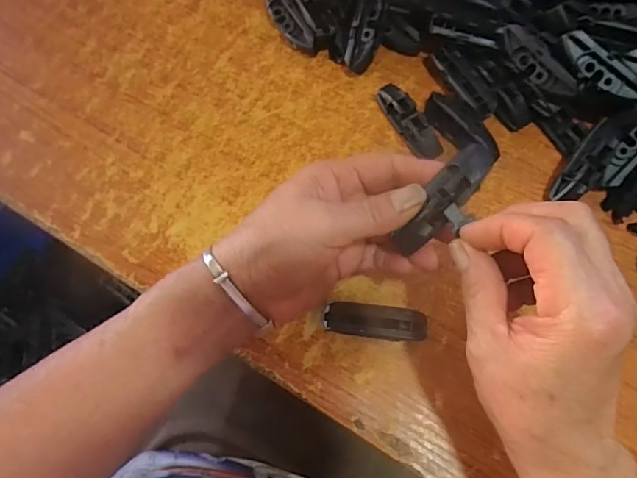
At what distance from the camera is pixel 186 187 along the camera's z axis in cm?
39.5

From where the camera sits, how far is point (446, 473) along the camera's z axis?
31.9cm

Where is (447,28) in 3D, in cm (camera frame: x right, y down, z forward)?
(10.3, -16.5, 38.8)

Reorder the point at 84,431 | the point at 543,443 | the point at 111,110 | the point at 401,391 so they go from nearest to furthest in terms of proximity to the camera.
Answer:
the point at 543,443 → the point at 84,431 → the point at 401,391 → the point at 111,110

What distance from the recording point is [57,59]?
1.443 feet

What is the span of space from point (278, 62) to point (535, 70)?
0.21m

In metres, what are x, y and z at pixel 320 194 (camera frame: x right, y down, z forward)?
(0.002, -0.024, 0.275)

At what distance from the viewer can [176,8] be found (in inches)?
17.71

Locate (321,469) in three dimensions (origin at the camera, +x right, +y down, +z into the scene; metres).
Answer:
(0.004, 0.197, 0.410)

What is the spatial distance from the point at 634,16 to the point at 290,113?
0.26 m

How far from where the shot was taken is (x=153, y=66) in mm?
432

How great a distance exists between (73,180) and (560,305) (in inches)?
14.49

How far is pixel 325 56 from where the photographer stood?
1.403ft

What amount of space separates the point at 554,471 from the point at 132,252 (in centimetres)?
31.6

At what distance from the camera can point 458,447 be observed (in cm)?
32.4

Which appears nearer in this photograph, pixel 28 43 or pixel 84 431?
pixel 84 431

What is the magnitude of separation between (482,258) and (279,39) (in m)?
0.29

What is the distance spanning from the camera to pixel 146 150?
41.0cm

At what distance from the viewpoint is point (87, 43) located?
0.44 metres

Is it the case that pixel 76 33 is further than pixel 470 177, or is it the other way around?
pixel 76 33

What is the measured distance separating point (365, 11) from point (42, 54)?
0.28 m

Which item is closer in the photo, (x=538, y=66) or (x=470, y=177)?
(x=470, y=177)

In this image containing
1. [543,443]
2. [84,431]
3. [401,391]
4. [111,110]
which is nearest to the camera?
[543,443]
